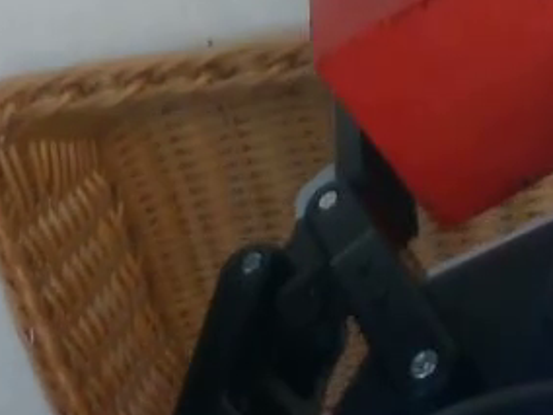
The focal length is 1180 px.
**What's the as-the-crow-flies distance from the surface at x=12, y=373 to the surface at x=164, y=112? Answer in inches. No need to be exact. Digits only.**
6

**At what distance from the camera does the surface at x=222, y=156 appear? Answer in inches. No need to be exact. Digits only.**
18

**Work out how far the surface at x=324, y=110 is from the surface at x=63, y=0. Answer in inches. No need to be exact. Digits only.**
4

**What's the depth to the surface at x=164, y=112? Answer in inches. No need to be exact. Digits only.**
18

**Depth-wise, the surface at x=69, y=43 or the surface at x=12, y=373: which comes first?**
surface at x=69, y=43

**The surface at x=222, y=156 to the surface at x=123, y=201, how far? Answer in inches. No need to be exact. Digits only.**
2

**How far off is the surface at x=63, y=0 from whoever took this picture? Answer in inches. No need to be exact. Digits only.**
18

